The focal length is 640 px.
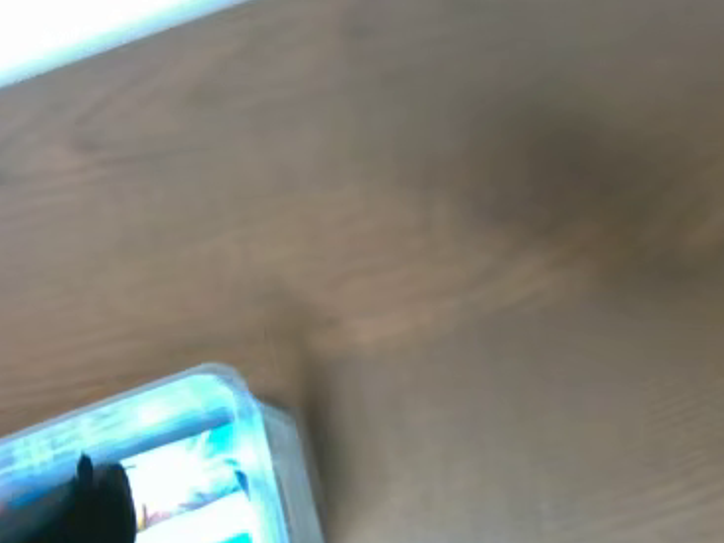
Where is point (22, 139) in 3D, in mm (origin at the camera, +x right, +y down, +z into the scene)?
(-284, -112, 585)

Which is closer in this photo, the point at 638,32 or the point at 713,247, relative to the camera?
the point at 713,247

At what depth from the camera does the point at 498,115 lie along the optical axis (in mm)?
457

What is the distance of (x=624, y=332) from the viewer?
38.0 cm

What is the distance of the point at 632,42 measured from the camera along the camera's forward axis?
444mm

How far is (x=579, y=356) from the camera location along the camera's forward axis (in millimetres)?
384

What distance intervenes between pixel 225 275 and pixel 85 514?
403 millimetres

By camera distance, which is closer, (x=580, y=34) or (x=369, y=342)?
(x=369, y=342)

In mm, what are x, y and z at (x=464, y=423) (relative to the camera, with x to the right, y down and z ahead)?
(65, 95, 392)

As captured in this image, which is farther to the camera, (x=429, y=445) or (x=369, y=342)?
(x=369, y=342)

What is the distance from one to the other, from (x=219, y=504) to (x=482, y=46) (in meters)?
0.36

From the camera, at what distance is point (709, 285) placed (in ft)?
1.22

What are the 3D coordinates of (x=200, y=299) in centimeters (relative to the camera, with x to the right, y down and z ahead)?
(-11.4, 2.0, 48.0)

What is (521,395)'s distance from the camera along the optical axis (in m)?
0.39

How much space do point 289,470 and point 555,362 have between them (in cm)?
17.3

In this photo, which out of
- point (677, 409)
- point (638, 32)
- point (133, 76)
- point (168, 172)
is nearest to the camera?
point (677, 409)

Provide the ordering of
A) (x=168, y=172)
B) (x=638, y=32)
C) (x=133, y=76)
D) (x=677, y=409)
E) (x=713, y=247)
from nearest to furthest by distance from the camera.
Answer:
1. (x=677, y=409)
2. (x=713, y=247)
3. (x=638, y=32)
4. (x=168, y=172)
5. (x=133, y=76)

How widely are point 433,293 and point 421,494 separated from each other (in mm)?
129

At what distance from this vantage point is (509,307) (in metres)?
0.41

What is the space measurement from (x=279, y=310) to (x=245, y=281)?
36mm

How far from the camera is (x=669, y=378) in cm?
36.3

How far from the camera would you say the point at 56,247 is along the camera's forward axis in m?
0.54

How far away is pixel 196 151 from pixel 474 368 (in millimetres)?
283
